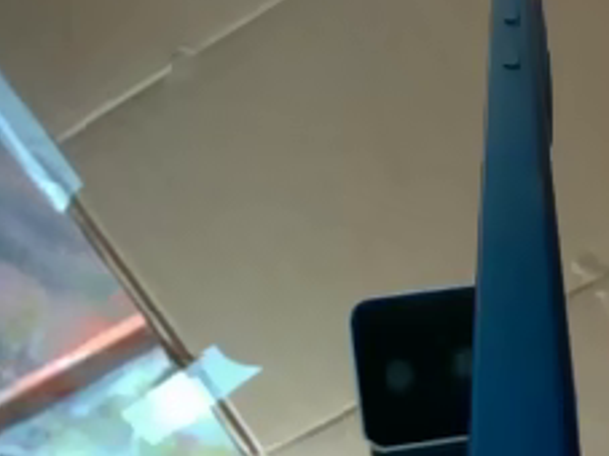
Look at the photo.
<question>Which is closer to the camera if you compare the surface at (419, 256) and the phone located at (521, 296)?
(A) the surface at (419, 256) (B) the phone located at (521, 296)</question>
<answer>B</answer>
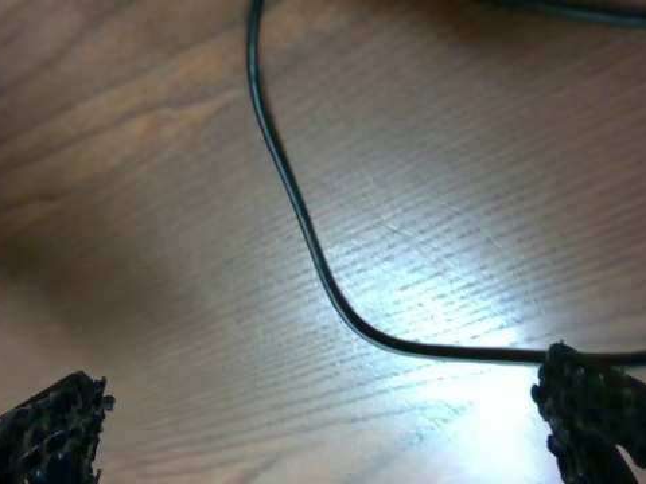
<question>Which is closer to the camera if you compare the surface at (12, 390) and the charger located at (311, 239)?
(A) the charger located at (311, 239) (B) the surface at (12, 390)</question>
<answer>A</answer>
